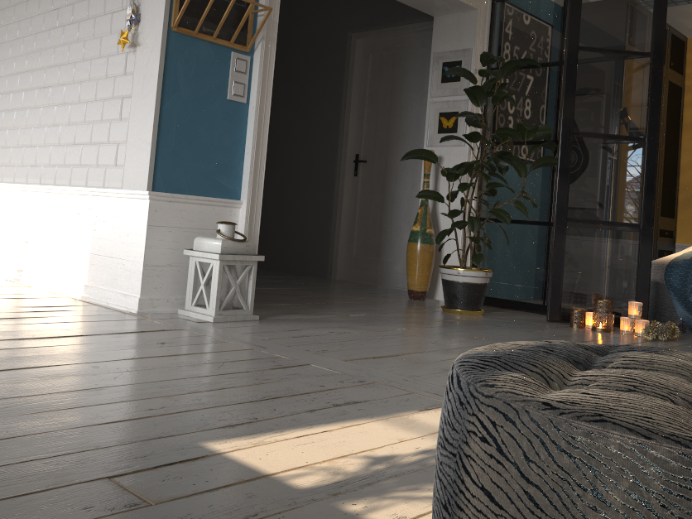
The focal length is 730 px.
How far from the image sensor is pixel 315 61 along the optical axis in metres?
6.97

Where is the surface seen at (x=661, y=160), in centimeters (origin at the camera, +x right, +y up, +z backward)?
(293, 92, -671)

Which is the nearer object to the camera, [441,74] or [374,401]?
[374,401]

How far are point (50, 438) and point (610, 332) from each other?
3.56 meters

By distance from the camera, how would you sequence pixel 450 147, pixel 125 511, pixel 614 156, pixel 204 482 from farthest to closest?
pixel 450 147 → pixel 614 156 → pixel 204 482 → pixel 125 511

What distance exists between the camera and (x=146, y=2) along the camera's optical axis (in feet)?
11.9

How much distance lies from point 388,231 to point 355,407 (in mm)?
4406

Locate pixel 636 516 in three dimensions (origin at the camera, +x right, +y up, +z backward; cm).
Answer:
(28, -24, -72)

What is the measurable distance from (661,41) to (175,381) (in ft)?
12.7

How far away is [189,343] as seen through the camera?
2.92 metres

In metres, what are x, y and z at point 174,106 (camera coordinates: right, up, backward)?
(-0.86, 0.77, -3.63)

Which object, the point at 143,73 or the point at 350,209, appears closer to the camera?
the point at 143,73

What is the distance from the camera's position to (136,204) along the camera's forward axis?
3.66 meters

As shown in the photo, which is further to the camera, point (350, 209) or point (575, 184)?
point (350, 209)

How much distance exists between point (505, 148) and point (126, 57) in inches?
113

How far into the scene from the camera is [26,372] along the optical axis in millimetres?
2221

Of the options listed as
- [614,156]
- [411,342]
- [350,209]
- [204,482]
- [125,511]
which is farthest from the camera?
[350,209]

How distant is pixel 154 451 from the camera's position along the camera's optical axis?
1.60 meters

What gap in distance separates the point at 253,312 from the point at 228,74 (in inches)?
50.6

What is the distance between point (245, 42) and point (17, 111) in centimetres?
175

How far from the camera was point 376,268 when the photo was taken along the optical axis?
653 cm

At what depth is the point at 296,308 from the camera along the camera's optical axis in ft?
14.3

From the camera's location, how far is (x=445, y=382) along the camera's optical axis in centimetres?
258
